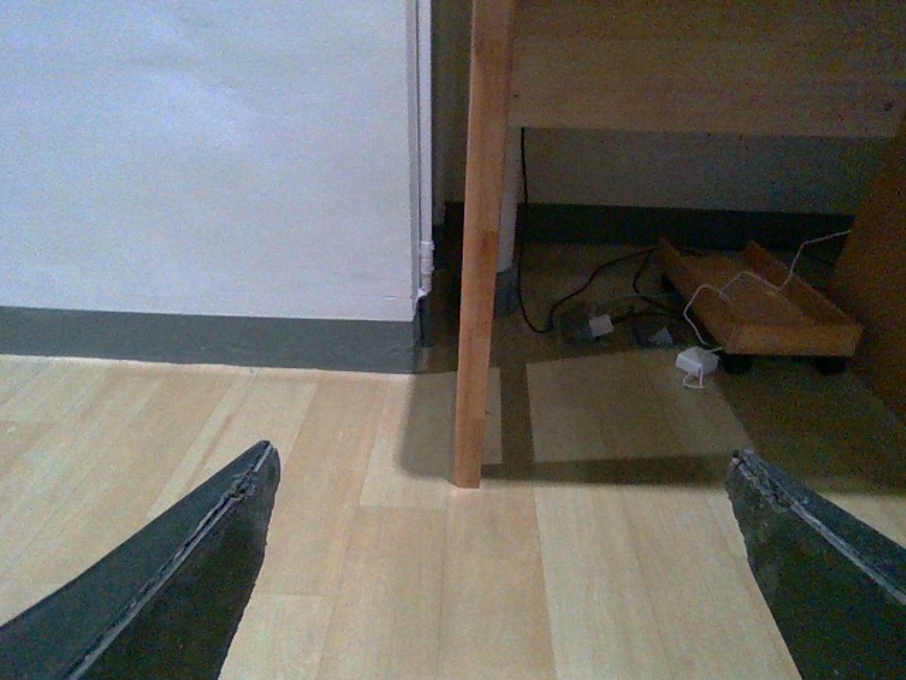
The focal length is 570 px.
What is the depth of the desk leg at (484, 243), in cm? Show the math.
True span ≈ 3.9 cm
Opposite edges: (462, 242), (498, 244)
Span in pixels = √((498 - 462)² + (244 - 242)²) = 36 px
Distance = focal length × true span / span in pixels = 570 × 3.9 / 36 = 61.8 cm
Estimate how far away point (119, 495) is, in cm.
78.2
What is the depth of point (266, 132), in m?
0.849
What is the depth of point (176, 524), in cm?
7.6
